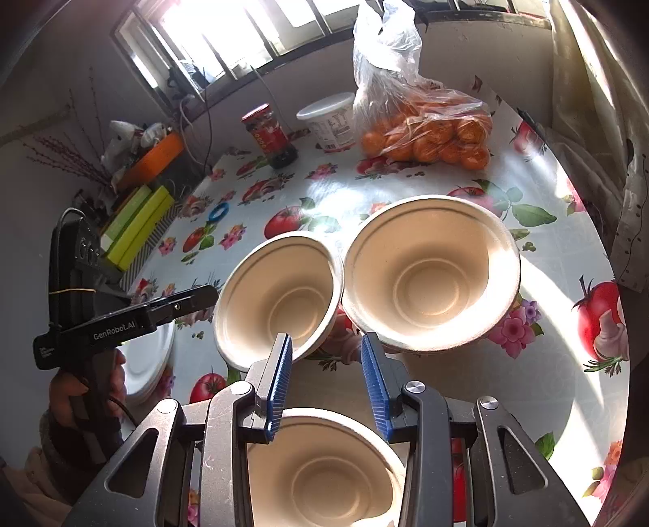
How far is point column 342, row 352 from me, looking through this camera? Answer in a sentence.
The depth is 0.202 meters.

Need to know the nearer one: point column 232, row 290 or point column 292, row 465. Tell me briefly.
Point column 292, row 465, it seems.

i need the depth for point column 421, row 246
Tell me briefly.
0.206 meters or so.

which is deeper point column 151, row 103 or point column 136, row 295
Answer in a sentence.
That would be point column 151, row 103.

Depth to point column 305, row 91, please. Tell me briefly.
Estimated at 0.471 meters.

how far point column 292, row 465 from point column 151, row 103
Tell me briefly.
Just about 0.978 meters.

